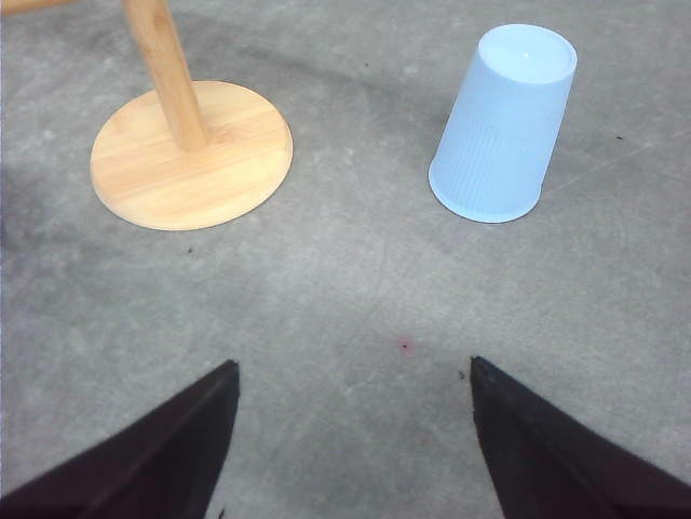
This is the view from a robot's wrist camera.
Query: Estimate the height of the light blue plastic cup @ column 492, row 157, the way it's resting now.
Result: Its top is 4.3 in up.
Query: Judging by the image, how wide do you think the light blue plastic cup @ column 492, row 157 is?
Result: About 2.6 in, judging by the image.
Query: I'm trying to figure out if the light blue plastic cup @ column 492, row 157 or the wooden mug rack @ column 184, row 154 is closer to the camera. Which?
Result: The light blue plastic cup is the nearer one.
